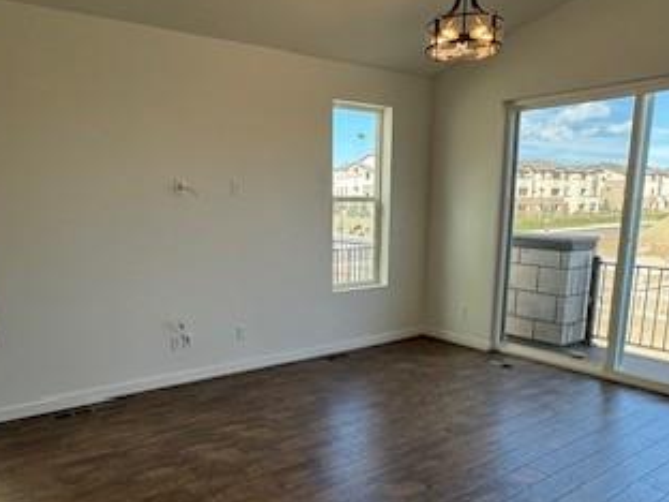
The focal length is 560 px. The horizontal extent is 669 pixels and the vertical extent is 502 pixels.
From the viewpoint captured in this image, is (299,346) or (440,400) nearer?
(440,400)

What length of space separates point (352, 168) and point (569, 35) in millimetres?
2038

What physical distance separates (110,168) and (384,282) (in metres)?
2.84

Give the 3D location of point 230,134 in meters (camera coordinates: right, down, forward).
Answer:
(-0.82, -0.88, 4.49)

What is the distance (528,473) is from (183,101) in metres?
3.40

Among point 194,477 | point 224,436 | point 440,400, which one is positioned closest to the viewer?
point 194,477

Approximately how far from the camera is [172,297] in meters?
4.27

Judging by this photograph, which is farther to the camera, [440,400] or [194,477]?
[440,400]

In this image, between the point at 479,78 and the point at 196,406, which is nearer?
the point at 196,406

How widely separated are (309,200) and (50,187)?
6.95ft

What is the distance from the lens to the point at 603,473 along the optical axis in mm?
2945

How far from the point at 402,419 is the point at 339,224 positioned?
7.31 feet

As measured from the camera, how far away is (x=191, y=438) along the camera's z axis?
3.33m

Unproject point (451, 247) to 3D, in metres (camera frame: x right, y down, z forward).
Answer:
(1.16, 0.01, 5.73)

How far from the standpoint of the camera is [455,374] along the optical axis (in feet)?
15.3

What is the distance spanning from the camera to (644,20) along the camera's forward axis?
4.26 metres

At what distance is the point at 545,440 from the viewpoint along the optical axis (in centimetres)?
335

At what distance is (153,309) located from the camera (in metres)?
4.18

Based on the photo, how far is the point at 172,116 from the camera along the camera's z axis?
13.8 feet

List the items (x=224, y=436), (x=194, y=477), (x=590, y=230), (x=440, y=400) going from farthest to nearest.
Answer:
(x=590, y=230), (x=440, y=400), (x=224, y=436), (x=194, y=477)

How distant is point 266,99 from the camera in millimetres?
4684

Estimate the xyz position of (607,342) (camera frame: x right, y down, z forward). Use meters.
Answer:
(2.22, 0.77, 4.59)

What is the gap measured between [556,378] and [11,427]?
406 centimetres
